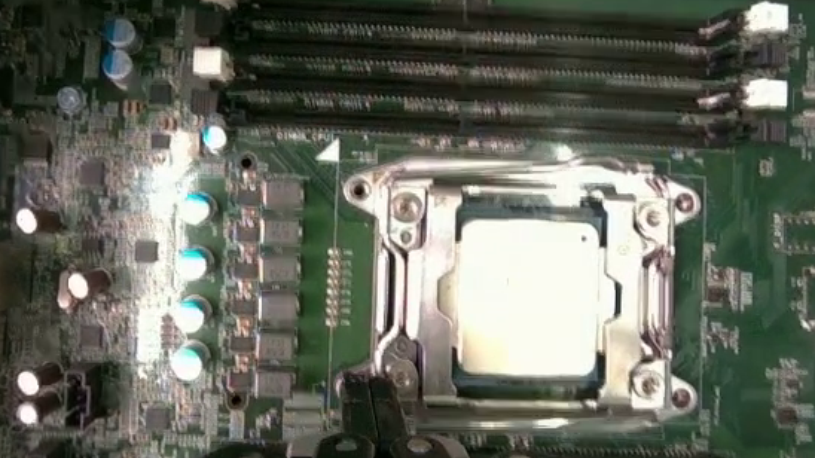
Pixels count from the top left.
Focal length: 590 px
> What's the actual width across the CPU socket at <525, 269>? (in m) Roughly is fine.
0.08
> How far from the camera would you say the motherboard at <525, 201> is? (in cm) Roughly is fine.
17
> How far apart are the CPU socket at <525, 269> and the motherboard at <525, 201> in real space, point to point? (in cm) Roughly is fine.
2
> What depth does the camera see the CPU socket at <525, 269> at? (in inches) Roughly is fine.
6
